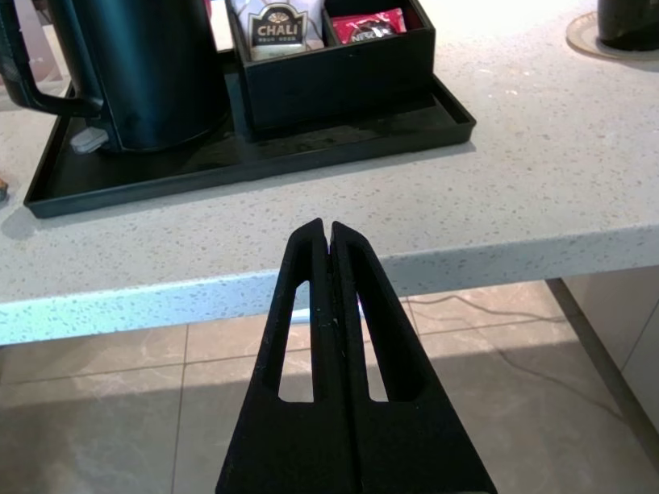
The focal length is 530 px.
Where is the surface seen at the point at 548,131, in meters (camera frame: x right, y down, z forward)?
(0.180, -0.094, 0.454)

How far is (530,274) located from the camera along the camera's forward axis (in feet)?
1.24

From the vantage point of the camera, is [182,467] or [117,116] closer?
[117,116]

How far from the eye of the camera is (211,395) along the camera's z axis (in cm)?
126.5

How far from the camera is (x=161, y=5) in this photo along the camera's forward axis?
410mm

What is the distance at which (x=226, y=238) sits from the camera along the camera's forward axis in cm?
37.7

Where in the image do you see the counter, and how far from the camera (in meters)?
(491, 171), 0.418 meters

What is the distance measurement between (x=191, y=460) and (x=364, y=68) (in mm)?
993

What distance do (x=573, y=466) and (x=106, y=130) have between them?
1.12m

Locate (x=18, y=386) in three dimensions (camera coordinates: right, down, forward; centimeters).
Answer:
(-82.5, 37.1, 130.1)

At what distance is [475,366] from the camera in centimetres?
128.9

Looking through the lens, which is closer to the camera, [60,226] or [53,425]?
[60,226]

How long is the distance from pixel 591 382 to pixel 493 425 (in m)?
0.26

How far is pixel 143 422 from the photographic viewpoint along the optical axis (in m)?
1.22

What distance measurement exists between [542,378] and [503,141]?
96.7 centimetres

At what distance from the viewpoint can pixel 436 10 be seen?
67.4 cm

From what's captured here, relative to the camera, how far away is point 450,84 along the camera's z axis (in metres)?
0.53
